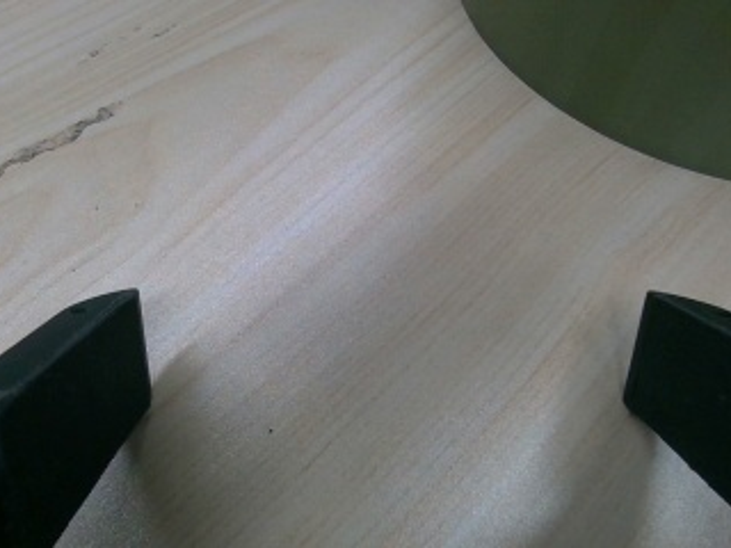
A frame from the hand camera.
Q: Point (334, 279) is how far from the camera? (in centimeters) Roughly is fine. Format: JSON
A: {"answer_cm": 11}
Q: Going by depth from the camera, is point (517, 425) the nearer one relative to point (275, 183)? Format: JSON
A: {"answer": true}
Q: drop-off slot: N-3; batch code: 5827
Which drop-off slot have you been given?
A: Slot N-3
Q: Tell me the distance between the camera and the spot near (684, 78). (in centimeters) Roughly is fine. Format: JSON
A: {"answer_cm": 11}
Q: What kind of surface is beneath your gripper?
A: A pale wood-grain surface
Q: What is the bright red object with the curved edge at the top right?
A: The curved-edged object at the top right is green, not red, and too little of it shows to say what it is.
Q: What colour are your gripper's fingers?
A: Your gripper's fingers are black.
